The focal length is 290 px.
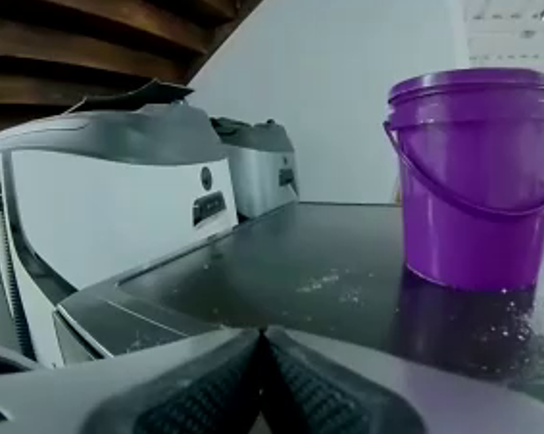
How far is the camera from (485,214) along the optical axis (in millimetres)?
190

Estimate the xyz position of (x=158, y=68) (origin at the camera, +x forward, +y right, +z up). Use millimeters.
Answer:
(1505, -673, 867)

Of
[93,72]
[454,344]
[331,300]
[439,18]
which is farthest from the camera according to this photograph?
[93,72]

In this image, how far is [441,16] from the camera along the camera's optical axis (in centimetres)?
109.0

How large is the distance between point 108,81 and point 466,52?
2.17 meters

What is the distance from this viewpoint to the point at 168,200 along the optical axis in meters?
0.51

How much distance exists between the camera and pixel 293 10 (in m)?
1.31

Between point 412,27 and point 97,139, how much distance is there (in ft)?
4.75

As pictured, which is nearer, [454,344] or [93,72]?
[454,344]

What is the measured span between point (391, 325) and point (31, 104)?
5.485 feet

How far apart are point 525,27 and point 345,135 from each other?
3597 mm

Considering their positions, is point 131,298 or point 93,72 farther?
point 93,72

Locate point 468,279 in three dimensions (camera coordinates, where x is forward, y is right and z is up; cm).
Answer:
(21.1, 16.0, -5.4)

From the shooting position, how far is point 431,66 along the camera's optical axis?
1178 millimetres

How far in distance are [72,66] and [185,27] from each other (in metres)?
0.64

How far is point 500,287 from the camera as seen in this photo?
199 mm

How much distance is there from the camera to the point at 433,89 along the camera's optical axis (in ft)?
0.64

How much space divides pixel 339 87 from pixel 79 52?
50.26 inches

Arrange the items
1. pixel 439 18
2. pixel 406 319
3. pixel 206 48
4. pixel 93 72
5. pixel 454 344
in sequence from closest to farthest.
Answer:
pixel 454 344 < pixel 406 319 < pixel 439 18 < pixel 93 72 < pixel 206 48

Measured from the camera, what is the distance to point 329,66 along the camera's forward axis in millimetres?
1337

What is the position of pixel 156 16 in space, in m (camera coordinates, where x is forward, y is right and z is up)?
(1.182, -0.579, 0.986)

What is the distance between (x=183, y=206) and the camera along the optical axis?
0.54 meters

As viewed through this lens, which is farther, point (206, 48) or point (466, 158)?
point (206, 48)
